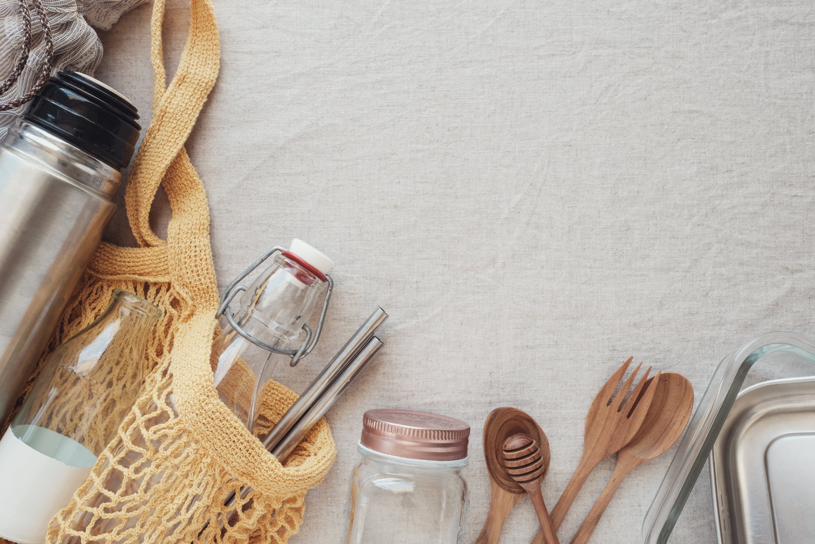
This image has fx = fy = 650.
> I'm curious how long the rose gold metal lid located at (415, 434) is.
6.2 cm.
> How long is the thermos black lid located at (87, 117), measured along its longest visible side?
6.6 cm.
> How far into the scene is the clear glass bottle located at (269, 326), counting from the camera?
39.9 cm.
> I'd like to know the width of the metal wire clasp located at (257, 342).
6.4 cm.
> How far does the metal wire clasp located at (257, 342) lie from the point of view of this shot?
39.7 cm.
